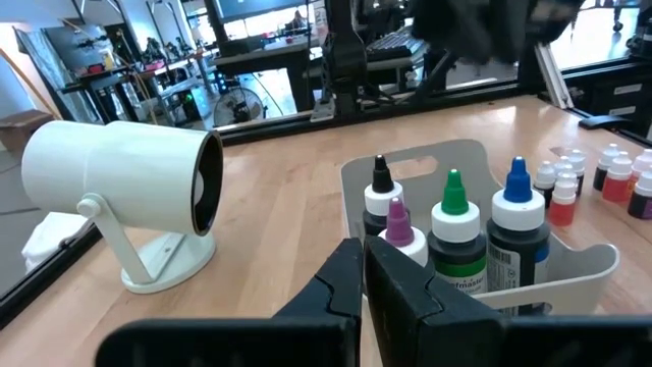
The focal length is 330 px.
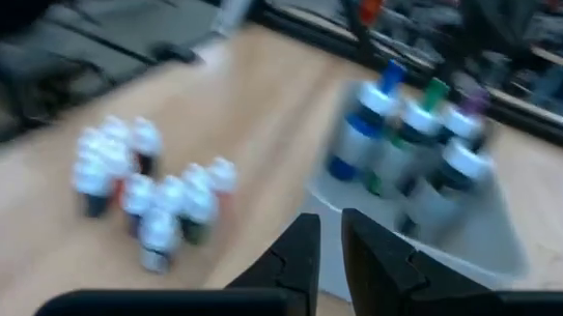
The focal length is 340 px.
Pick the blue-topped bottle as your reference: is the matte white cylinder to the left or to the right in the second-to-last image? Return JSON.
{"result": "left"}

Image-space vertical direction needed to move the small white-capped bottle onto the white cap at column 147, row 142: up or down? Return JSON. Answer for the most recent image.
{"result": "up"}

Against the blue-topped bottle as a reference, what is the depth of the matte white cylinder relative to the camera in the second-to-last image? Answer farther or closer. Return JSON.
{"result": "farther"}

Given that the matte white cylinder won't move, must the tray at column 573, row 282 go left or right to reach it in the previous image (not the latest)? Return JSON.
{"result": "left"}

